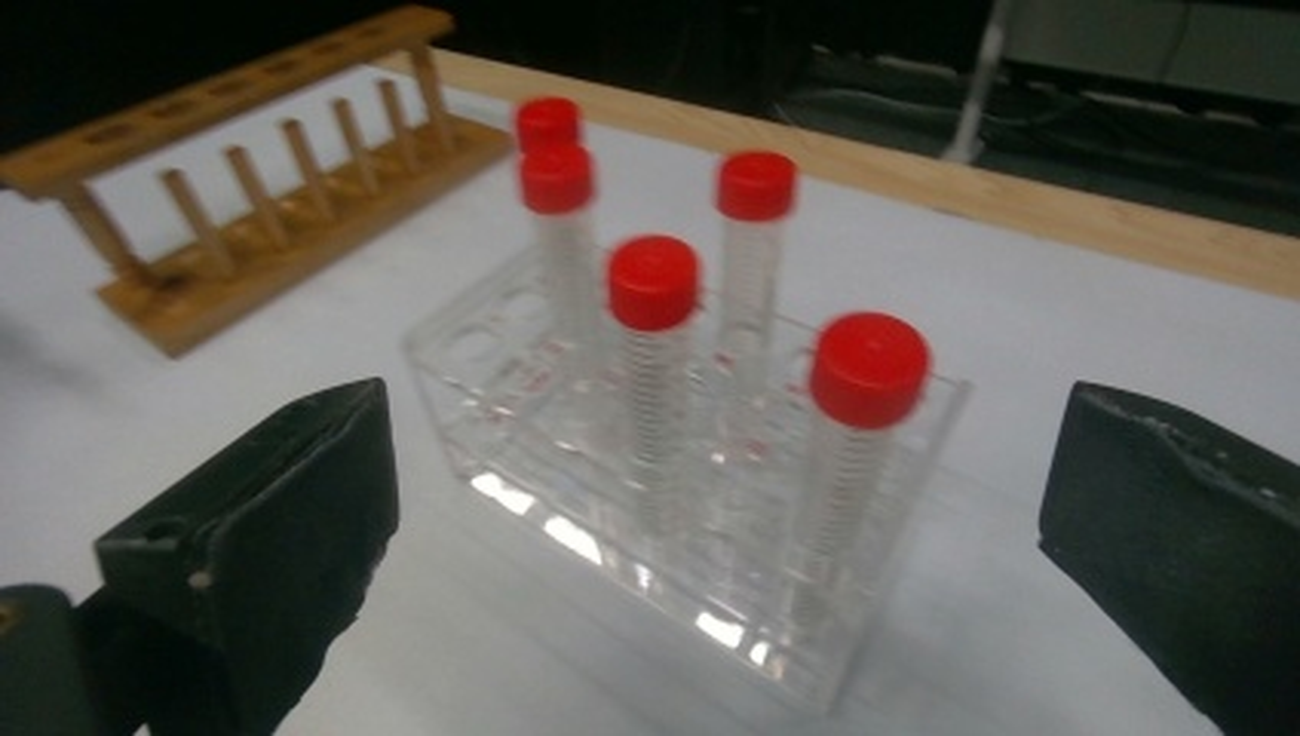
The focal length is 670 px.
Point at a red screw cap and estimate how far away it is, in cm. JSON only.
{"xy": [872, 354], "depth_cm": 12.4}
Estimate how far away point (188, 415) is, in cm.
29.2
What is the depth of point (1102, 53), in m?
1.35
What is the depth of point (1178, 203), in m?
1.41
